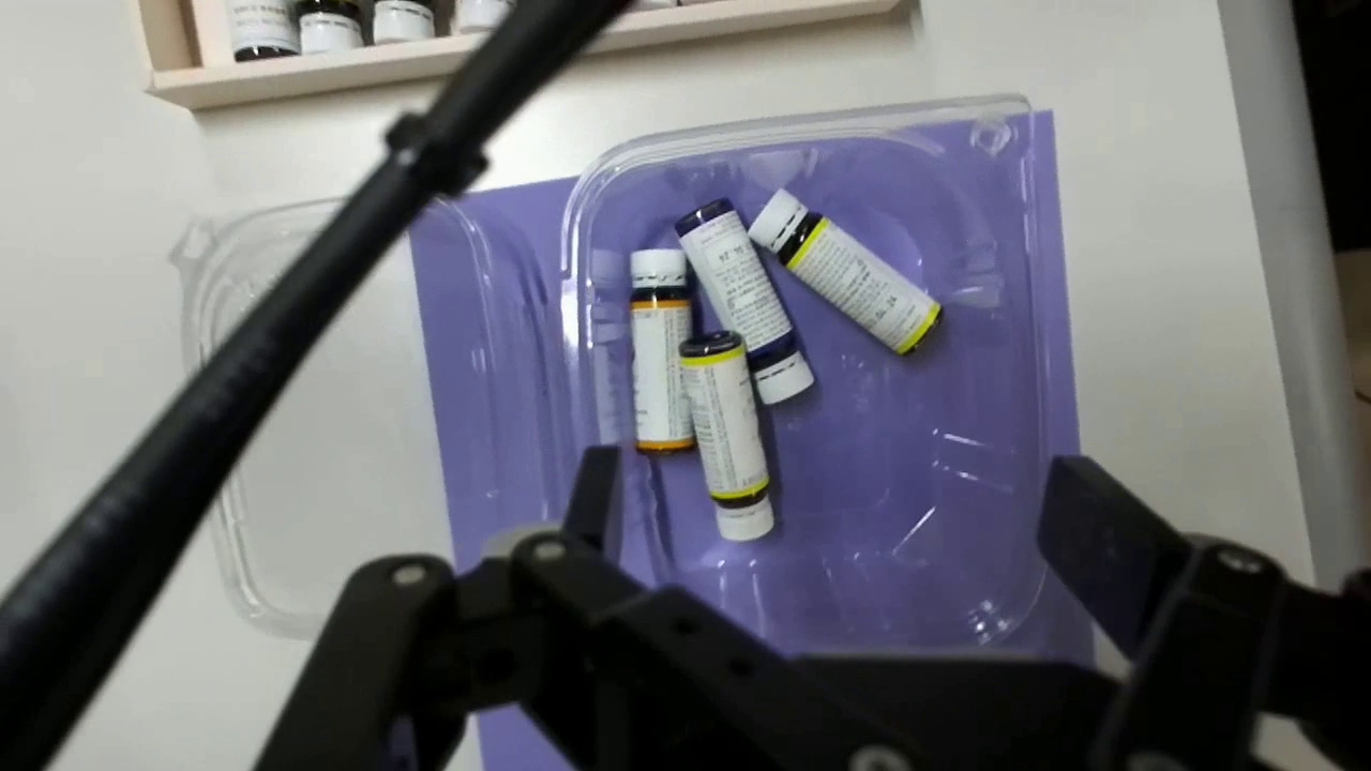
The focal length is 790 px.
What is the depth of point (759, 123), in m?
0.309
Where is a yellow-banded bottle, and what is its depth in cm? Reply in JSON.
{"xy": [848, 275], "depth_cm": 28.9}
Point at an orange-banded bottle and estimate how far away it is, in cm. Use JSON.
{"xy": [662, 359], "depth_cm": 29.4}
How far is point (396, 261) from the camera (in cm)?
32.0
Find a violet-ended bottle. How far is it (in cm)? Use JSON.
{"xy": [743, 295], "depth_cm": 29.1}
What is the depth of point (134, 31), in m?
0.292
